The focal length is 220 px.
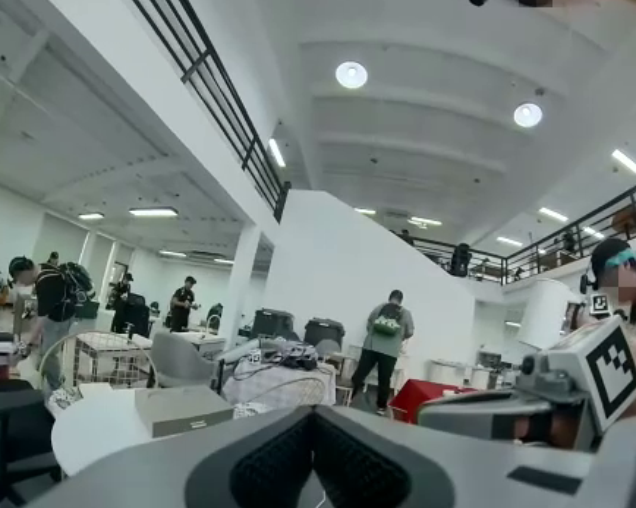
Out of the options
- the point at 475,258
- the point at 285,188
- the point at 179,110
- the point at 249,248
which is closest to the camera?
the point at 179,110

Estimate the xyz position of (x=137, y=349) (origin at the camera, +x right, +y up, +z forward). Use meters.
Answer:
(-1.618, -0.775, 1.502)

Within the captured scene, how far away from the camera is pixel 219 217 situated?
162.24 inches

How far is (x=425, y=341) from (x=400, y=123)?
16.873ft

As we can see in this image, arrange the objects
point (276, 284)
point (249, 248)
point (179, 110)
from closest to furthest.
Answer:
1. point (179, 110)
2. point (249, 248)
3. point (276, 284)

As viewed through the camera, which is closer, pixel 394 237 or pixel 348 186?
pixel 394 237

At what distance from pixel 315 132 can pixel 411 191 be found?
11.823ft

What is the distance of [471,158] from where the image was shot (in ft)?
17.906

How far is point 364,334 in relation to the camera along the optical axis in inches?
139.23

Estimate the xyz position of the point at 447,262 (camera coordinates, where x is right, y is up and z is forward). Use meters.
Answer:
(3.647, -0.140, 5.801)

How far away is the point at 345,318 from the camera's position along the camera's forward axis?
367.4 centimetres

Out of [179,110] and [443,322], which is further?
[443,322]

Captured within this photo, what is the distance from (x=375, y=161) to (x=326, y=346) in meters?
5.733

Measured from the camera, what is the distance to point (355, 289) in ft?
12.670

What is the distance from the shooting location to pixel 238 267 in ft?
11.106

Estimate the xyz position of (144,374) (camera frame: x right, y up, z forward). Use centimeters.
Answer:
(-178.9, -114.7, 167.4)

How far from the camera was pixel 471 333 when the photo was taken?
3.425 m

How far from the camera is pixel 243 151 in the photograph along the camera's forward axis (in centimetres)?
328.7

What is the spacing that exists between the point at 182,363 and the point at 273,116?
4683 mm

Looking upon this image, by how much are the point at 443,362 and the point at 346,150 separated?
5.948m

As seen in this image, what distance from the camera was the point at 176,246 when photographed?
5.599 meters

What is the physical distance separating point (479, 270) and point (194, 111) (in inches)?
276.77
